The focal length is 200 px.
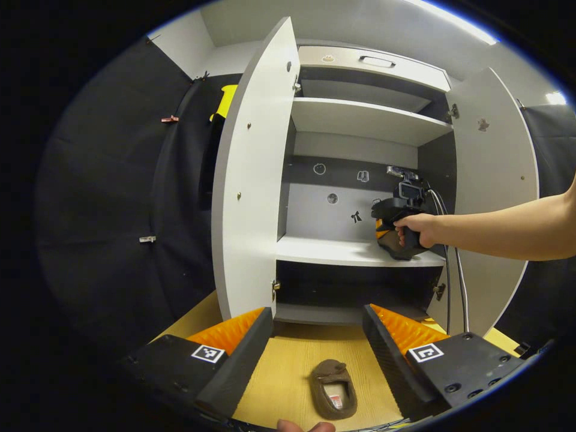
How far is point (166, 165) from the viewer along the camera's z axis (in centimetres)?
83.7

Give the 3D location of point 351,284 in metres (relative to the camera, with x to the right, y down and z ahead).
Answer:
(0.231, 0.295, 0.650)

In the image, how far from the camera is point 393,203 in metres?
0.375

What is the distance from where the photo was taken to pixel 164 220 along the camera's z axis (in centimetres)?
85.5

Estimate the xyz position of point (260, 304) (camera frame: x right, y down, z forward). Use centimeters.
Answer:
(-5.8, 18.6, 32.2)

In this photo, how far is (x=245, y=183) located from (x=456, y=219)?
0.339 metres

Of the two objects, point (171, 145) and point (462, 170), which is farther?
point (171, 145)

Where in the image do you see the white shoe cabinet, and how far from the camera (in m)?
(354, 252), 0.496 m

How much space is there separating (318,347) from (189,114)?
1359 mm

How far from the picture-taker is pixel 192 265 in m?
0.949

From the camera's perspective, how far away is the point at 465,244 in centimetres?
20.6

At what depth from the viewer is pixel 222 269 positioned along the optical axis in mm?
197

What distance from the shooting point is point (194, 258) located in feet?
3.140

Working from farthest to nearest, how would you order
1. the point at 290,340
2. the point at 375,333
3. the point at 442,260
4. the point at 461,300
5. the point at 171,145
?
the point at 171,145 → the point at 290,340 → the point at 442,260 → the point at 461,300 → the point at 375,333

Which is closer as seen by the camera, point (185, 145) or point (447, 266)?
point (447, 266)

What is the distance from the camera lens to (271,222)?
397 mm

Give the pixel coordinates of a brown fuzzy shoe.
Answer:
[333, 389]

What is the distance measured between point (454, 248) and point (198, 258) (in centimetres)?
112.6

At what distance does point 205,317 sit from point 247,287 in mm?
486

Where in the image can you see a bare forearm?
(522,225)
